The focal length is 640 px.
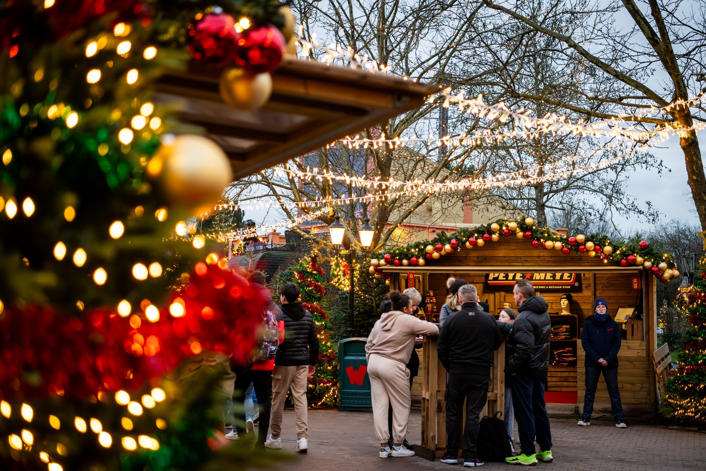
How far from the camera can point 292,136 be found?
264 centimetres

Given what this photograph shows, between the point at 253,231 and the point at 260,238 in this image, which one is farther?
the point at 260,238

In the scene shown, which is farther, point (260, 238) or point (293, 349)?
point (260, 238)

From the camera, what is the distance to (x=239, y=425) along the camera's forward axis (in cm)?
166

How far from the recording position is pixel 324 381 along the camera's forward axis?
1205cm

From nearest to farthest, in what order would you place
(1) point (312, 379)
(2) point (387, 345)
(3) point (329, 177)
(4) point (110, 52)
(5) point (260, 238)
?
1. (4) point (110, 52)
2. (2) point (387, 345)
3. (1) point (312, 379)
4. (3) point (329, 177)
5. (5) point (260, 238)

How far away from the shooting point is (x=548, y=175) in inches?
531

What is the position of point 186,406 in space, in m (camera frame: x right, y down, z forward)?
(-0.37, 0.38, 1.44)

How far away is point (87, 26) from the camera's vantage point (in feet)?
4.85

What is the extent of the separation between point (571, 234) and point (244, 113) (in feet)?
132

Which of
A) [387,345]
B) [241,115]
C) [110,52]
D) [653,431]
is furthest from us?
[653,431]

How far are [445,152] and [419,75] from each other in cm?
292

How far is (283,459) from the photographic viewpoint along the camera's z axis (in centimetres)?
138

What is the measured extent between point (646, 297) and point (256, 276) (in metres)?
8.98

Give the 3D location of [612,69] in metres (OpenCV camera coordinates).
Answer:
(5.31, -3.40, 13.15)

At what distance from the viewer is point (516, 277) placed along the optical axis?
14.1m

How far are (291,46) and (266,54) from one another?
50 centimetres

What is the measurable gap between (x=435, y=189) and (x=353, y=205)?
11.8 ft

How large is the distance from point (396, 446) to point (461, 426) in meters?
0.91

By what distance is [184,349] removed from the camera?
1488 mm

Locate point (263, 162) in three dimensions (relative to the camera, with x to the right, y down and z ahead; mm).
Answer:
(-393, -320, 2828)

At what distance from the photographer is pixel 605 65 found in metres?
13.1

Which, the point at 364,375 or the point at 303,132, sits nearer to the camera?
the point at 303,132
